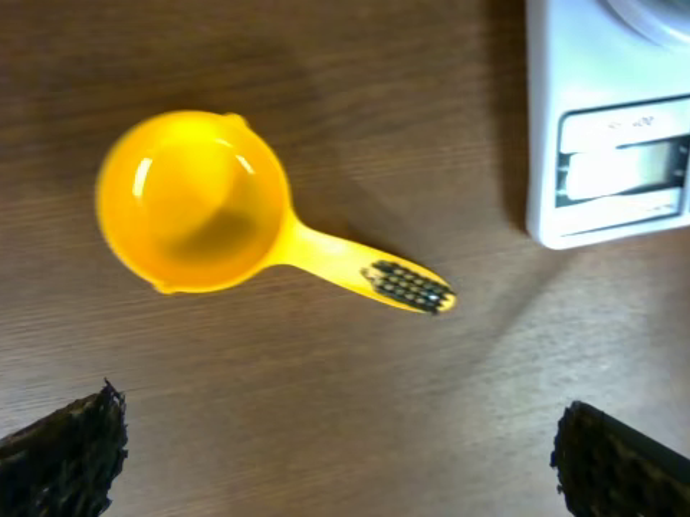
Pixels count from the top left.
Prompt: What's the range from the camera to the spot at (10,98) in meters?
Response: 0.18m, roughly.

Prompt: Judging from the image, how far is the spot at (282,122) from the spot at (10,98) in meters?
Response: About 0.10m.

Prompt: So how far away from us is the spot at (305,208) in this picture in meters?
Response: Close to 0.21m.

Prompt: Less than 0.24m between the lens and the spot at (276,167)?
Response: yes

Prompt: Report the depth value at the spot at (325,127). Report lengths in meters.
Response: Maybe 0.20m.

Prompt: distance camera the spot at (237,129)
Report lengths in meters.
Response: Around 0.17m.

